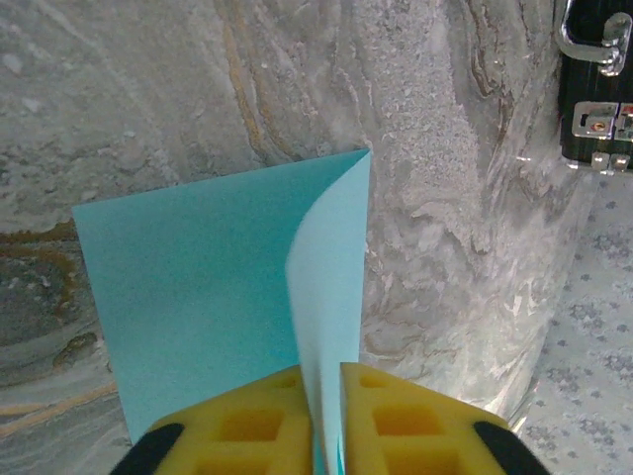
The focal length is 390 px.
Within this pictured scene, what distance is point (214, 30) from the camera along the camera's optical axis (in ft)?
0.29

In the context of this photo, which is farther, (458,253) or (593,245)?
(593,245)

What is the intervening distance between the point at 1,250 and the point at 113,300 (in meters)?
0.02

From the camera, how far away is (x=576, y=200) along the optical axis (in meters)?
0.43

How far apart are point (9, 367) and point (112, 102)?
5.9 centimetres

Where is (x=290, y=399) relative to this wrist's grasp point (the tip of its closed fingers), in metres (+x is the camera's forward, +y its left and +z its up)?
(-0.021, 0.007, 0.005)

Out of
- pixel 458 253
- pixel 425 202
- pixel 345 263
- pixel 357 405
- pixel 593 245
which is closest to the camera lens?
pixel 357 405

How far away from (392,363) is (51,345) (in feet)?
0.55

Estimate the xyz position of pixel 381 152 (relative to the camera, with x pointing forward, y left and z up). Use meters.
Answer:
(0.149, -0.023, 0.033)

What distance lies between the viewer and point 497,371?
1.339 feet

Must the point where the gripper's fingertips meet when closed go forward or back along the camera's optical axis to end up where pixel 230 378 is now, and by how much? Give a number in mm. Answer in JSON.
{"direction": "forward", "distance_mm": 25}

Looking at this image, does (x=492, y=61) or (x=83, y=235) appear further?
(x=492, y=61)

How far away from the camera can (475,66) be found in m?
0.18

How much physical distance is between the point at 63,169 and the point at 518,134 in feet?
0.83

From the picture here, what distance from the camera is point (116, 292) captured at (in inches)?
3.52

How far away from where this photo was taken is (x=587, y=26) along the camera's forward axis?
0.23 metres

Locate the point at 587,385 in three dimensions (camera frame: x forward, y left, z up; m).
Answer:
(0.595, -0.414, -0.229)

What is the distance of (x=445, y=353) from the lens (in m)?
0.27

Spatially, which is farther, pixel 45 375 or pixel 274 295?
pixel 274 295

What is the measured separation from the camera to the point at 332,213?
0.13 m

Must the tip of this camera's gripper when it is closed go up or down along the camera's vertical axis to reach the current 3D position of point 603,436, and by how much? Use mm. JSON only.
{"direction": "down", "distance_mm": 269}

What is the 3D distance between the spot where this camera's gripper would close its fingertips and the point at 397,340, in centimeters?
12.4

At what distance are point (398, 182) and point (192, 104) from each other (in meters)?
0.10

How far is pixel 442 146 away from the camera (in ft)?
0.60

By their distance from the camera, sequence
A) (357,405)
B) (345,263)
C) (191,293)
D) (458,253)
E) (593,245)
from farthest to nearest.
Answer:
(593,245) > (458,253) > (345,263) > (191,293) > (357,405)

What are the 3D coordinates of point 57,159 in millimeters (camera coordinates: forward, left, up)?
(75, 52, 15)

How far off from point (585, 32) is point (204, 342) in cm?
27.4
